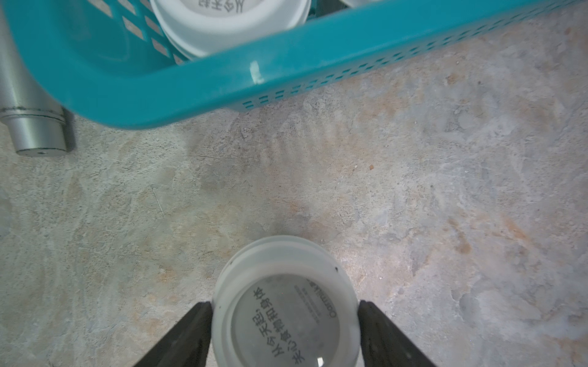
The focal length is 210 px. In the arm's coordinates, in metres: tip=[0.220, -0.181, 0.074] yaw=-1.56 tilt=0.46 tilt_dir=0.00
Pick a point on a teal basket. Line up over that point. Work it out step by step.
Teal basket: pixel (99, 55)
Going straight down, the gripper lands at: (286, 307)
Gap right in the image ~ -0.064 m
Gap up in the image ~ 0.095 m
Image right, in the arm's axes = (cos(yaw), sin(yaw)) = (cos(-1.56), sin(-1.56)) = (0.011, -1.000)
Image up, in the arm's axes = (-sin(yaw), cos(yaw)) = (1.000, 0.011)
Move = gap right * image right + gap up * image up = -0.064 * (0.011, -1.000) + 0.095 * (1.000, 0.011) = (0.094, 0.065) m
Goal = tip + move = (0.220, -0.181) + (0.094, 0.065) = (0.314, -0.116) m
Length of the move = sqrt(0.094**2 + 0.065**2) = 0.114 m
Lined up already (within 0.02 m)? 0.114 >= 0.02, so no
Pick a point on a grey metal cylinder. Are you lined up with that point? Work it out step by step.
Grey metal cylinder: pixel (43, 126)
Going straight down, the gripper lands at: (286, 307)
Gap right in the image ~ -0.165 m
Gap up in the image ~ 0.093 m
Image right, in the arm's axes = (cos(yaw), sin(yaw)) = (cos(-1.56), sin(-1.56)) = (0.011, -1.000)
Image up, in the arm's axes = (-sin(yaw), cos(yaw)) = (1.000, 0.011)
Move = gap right * image right + gap up * image up = -0.165 * (0.011, -1.000) + 0.093 * (1.000, 0.011) = (0.091, 0.166) m
Goal = tip + move = (0.220, -0.181) + (0.091, 0.166) = (0.311, -0.015) m
Length of the move = sqrt(0.091**2 + 0.166**2) = 0.189 m
Lined up (within 0.02 m)? 0.189 >= 0.02, so no
